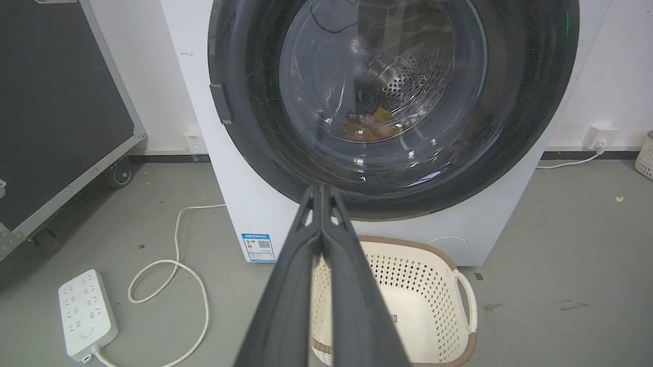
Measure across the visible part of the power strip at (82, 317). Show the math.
Real span ≈ 11.9 cm
Edges: (62, 324), (111, 309)
Span in pixels = sqrt((111 - 62)^2 + (324 - 309)^2) = 51 px
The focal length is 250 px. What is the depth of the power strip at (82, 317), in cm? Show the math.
Depth = focal length * real span / span in pixels = 250 * 11.9 / 51 = 58.3 cm
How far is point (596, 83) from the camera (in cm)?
84.1
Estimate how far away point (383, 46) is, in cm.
37.9
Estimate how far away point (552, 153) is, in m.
0.995
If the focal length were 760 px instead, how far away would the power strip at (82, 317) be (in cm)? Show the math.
Depth = focal length * real span / span in pixels = 760 * 11.9 / 51 = 177.3 cm
